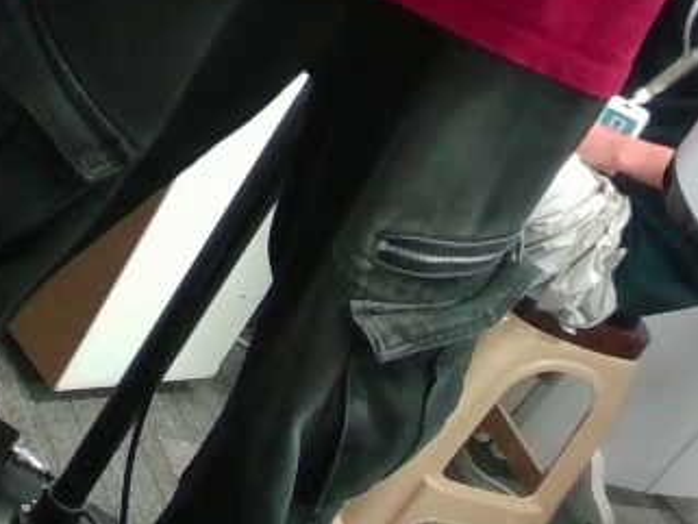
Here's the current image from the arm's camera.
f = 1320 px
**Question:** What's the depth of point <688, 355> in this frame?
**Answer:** About 2096 mm.

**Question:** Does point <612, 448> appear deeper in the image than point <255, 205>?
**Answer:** yes

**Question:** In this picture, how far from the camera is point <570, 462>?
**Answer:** That's 1857 mm.

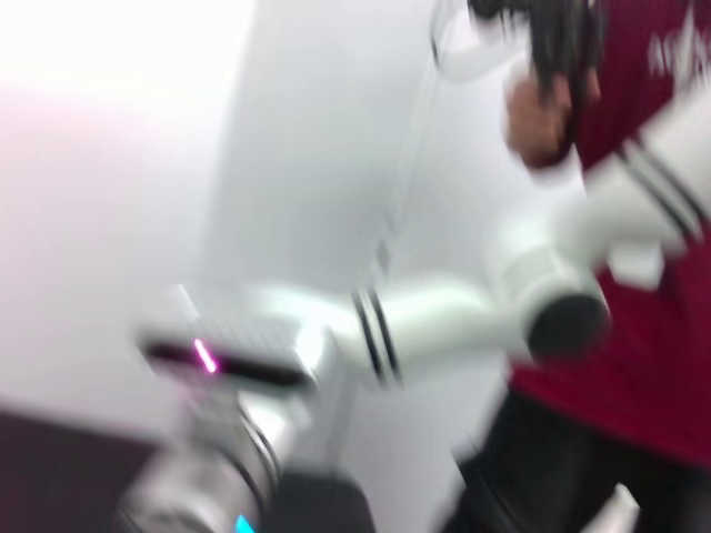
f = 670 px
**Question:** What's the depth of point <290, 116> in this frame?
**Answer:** About 1389 mm.

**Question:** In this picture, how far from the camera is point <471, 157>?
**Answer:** That's 1436 mm.

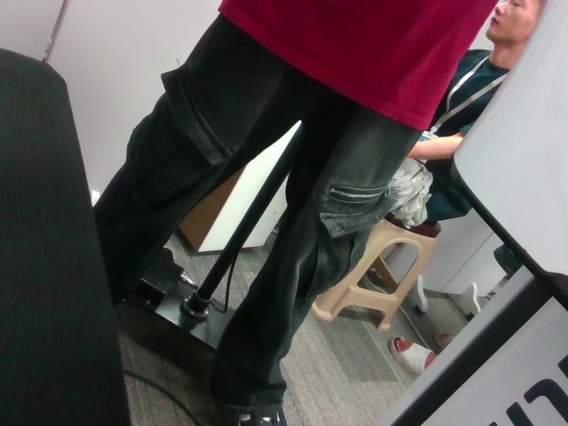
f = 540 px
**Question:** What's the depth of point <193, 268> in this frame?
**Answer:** About 1588 mm.

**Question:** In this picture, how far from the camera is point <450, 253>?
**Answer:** That's 2107 mm.

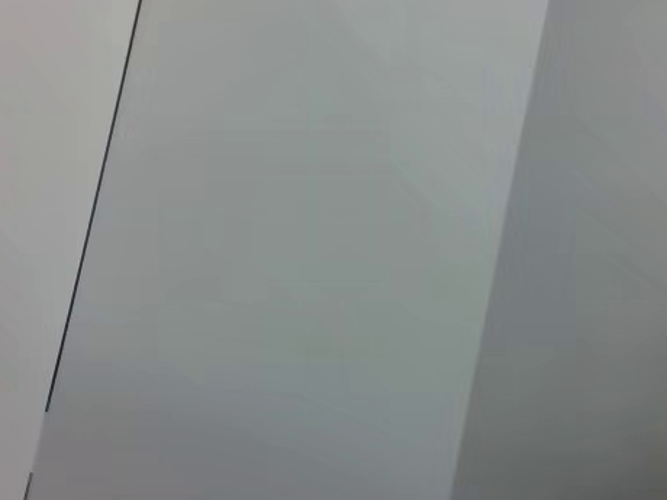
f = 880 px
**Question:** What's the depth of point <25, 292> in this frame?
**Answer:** About 770 mm.

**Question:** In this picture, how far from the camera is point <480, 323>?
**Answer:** That's 838 mm.

